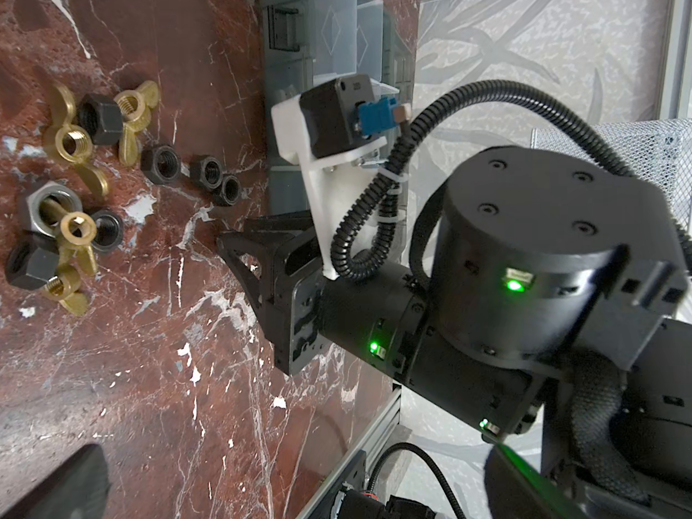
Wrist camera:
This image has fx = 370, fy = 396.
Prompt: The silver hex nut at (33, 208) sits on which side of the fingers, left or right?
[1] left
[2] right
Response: 1

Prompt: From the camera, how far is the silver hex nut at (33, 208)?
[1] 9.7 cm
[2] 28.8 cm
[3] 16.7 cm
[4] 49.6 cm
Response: 3

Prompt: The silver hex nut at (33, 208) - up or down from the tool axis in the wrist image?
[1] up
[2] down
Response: 1

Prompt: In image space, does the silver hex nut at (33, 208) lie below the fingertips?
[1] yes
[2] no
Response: 2

